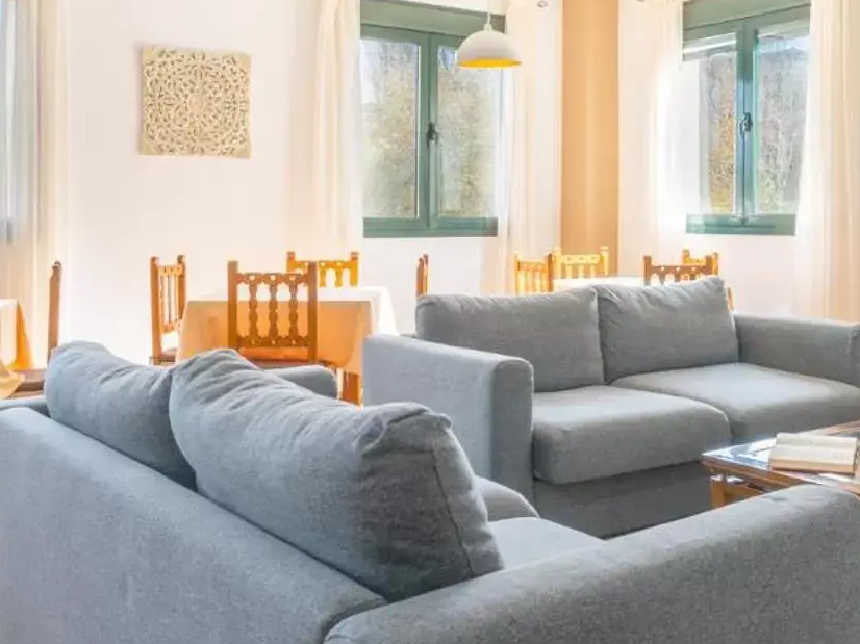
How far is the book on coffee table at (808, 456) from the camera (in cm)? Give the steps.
Endpoints: (770, 448), (857, 457)
Physical size ≈ 23.8 cm
Size in the image = √((857 - 770)² + (457 - 448)²) = 87 px
Focal length ≈ 1030 px
Depth = focal length · physical size / size in the image = 1030 · 23.8 / 87 = 281.8 cm
